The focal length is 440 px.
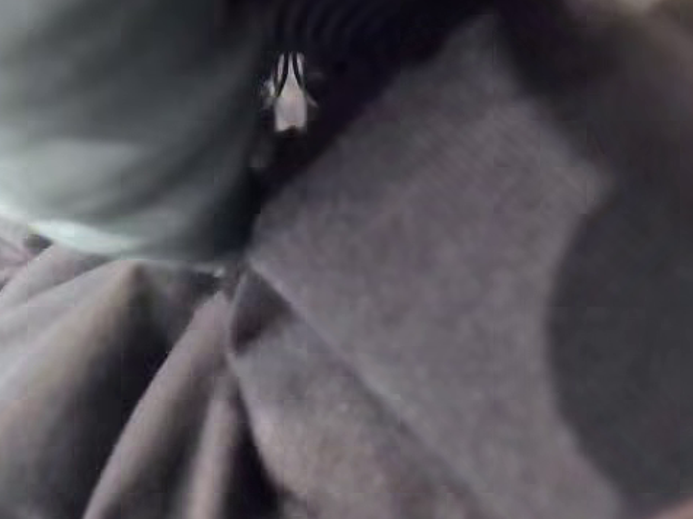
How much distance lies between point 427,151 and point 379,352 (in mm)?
35

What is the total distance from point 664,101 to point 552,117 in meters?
0.016

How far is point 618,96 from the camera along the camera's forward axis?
0.075 m

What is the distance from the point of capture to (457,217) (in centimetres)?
7.5

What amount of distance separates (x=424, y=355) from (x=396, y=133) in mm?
38

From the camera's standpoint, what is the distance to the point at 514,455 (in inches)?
2.55

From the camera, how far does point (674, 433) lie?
0.062m

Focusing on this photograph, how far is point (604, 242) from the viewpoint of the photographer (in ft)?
0.234

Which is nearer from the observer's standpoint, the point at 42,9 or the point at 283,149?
the point at 42,9

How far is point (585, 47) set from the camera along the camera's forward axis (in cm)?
7.6

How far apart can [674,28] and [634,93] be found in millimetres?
14

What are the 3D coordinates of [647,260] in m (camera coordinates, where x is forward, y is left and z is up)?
(0.070, -0.043, -0.001)

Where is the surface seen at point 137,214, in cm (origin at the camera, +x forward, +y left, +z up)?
(6.5, 3.2, 0.7)

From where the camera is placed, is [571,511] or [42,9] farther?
[571,511]

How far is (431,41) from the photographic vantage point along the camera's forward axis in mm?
78

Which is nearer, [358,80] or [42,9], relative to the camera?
[42,9]

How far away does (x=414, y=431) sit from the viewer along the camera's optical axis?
0.070 metres

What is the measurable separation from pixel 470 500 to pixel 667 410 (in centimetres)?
2.9

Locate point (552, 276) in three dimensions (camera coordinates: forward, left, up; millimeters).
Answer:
(71, -31, -3)

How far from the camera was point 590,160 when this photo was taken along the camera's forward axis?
2.90 inches
